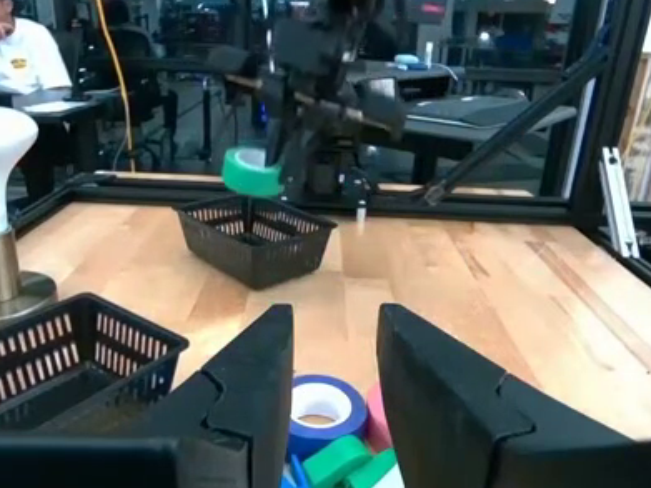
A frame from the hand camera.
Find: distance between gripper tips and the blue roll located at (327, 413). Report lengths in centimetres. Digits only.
25.6

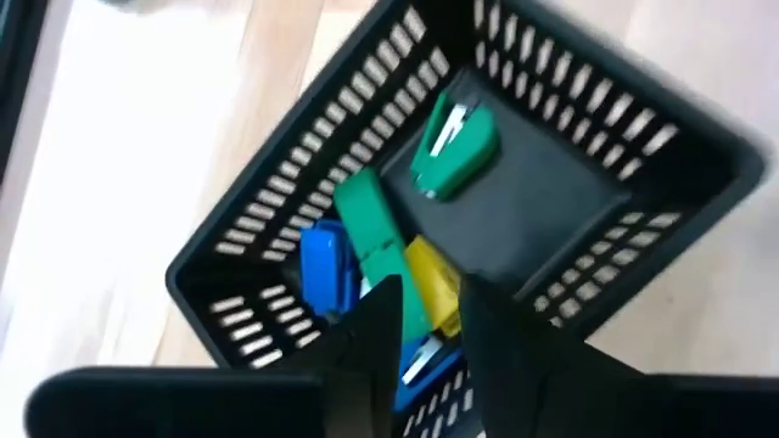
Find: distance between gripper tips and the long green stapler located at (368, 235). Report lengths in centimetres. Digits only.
5.2

